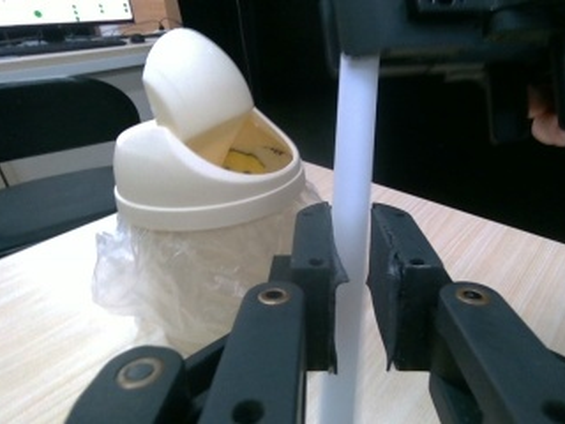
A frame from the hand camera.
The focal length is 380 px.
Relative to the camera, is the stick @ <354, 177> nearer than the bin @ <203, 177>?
Yes

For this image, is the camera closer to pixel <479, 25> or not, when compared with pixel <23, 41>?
Yes

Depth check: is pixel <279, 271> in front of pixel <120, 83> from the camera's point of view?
Yes

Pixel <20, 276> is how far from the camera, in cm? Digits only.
42.1

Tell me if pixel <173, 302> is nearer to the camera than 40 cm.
Yes

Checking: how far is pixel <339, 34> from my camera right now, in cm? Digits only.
10.7

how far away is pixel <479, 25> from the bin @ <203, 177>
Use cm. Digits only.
16.1

